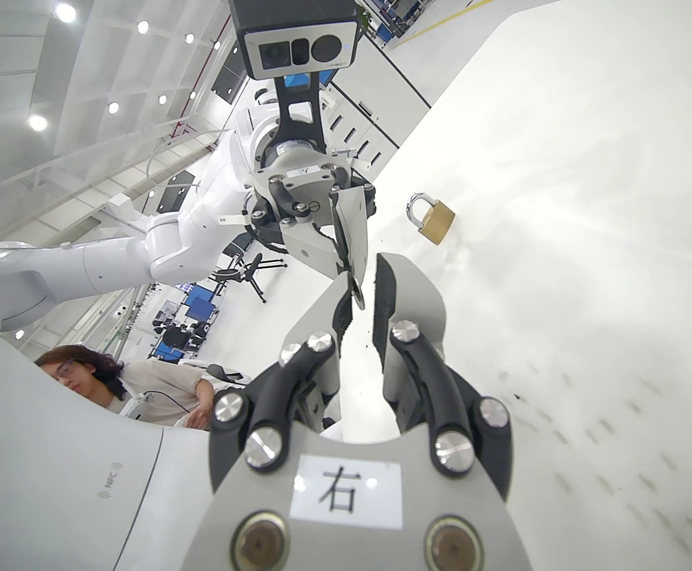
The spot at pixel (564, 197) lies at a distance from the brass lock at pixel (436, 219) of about 12.2 centimetres.
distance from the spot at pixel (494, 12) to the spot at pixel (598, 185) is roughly 319.6 centimetres
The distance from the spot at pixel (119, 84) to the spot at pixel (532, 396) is 553.5 centimetres.
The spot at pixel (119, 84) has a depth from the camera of 343.8 centimetres.
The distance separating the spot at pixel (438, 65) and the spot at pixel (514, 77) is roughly 294.0 centimetres.
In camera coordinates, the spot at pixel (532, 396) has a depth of 16.0 centimetres.
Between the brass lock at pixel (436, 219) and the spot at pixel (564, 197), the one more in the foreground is the spot at pixel (564, 197).
